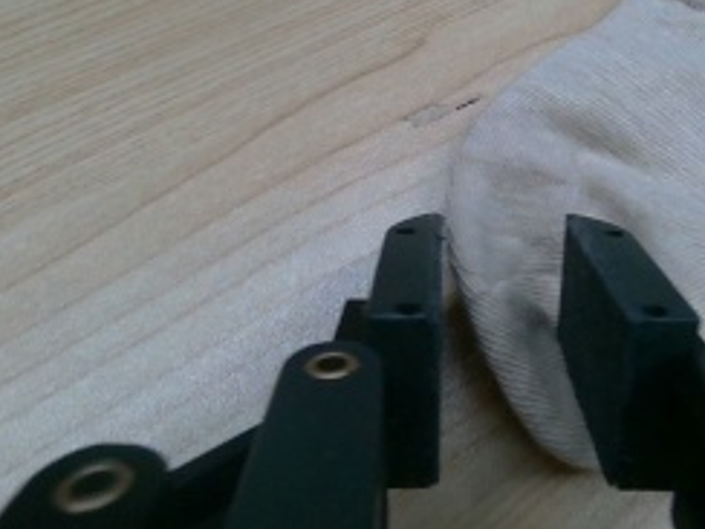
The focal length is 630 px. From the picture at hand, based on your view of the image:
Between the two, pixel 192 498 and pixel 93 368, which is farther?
pixel 93 368

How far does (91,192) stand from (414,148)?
6.4cm

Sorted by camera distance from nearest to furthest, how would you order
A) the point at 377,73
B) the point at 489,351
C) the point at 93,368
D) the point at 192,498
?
the point at 192,498 → the point at 489,351 → the point at 93,368 → the point at 377,73

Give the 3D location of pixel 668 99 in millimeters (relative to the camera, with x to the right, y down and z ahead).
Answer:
(63, -33, 117)

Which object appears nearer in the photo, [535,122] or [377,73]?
[535,122]

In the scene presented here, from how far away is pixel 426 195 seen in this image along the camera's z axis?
120 mm

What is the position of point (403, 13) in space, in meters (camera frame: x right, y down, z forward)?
(0.012, -0.061, 0.149)

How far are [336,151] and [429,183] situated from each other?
21mm

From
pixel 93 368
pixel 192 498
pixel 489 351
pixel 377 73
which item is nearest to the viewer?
pixel 192 498

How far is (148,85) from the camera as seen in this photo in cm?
14.2

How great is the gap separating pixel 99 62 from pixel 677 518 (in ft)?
0.47

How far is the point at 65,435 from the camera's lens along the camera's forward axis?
10.9 cm

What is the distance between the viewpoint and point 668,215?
10.1cm

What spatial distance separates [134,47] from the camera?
14.7 centimetres

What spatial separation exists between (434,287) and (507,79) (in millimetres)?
78

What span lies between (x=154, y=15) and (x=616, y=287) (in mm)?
127

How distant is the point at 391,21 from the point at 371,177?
4.5 centimetres

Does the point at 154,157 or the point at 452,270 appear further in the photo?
the point at 154,157

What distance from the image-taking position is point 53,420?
0.11 metres

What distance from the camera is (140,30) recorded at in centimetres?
15.0

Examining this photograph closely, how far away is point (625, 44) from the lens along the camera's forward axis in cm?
12.8

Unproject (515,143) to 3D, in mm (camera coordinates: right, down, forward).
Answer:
(30, -22, 111)

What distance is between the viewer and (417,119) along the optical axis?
13.4 centimetres
